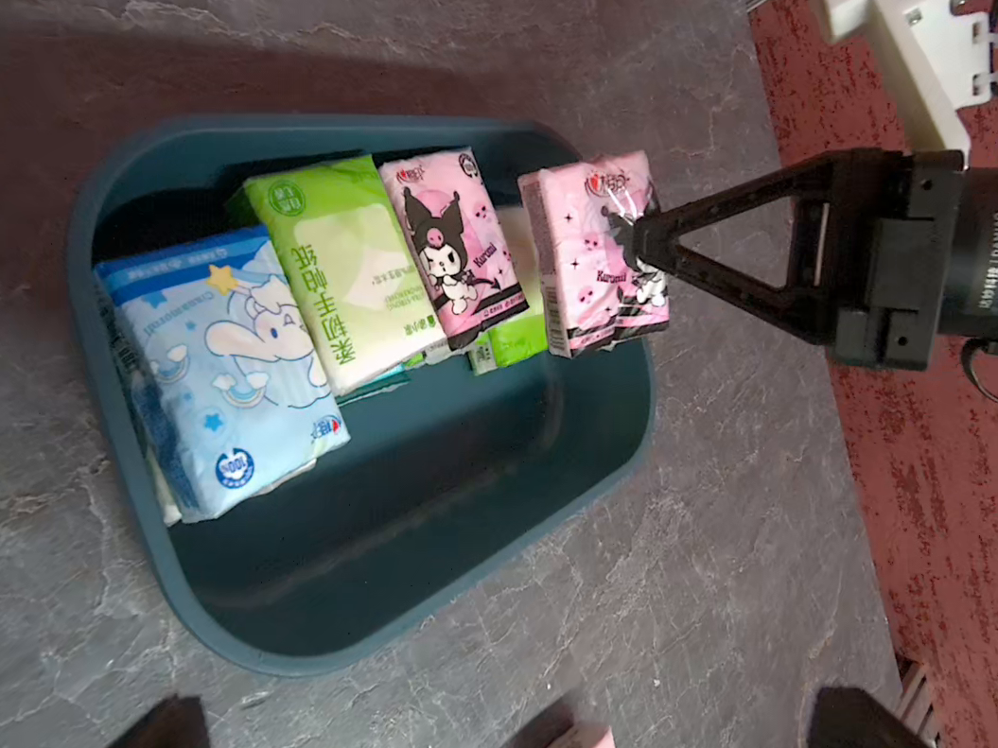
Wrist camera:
### If you scatter-plot the objects' pixel coordinates on matplotlib's default y-up axes without inverting them, which of the blue pack at <237, 412> or the light green pack at <325, 212> is plotted higher?
[A] the blue pack
[B] the light green pack
A

### If one arm comes in from the left edge of the photo and another from the right, which arm is farther from the blue pack at <237, 412>, right or left?
[A] left
[B] right
B

### Someone told to hand over the left one of the blue pack at <237, 412> and the pink pack at <433, 184>, as seen in this photo, gives the blue pack at <237, 412>. Was that wrong?
[A] yes
[B] no
B

### If the robot turned its wrist camera as little as possible so that the light green pack at <325, 212> just slipped out of view, would it turn right or left?
[A] left
[B] right
B

### In top-left-origin pixel coordinates, would checking whether the y of the blue pack at <237, 412> is below the y of the light green pack at <325, 212> numerically return true?
[A] yes
[B] no
B

